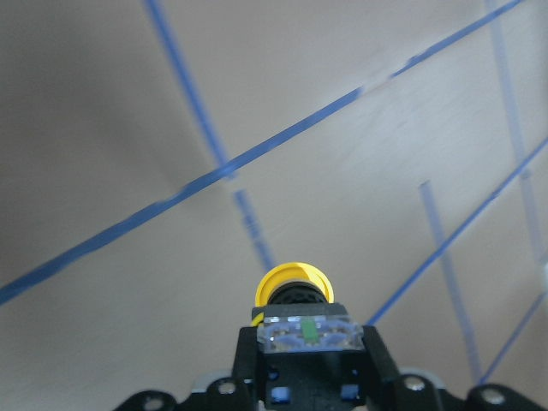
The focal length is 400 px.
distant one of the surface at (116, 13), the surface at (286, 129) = The surface at (286, 129).
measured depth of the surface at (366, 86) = 44.5 centimetres.
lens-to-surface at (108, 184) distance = 29.5 centimetres.
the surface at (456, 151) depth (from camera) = 55.0 centimetres.
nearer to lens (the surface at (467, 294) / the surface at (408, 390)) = The surface at (408, 390).
